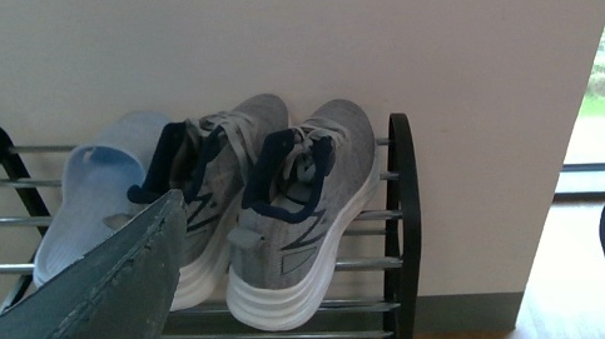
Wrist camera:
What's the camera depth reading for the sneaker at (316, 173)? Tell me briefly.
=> The z-distance from the camera to the sneaker at (316, 173) is 17.5 inches.
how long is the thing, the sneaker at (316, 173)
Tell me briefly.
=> The true length of the sneaker at (316, 173), not its pixel size, is 9.9 inches.
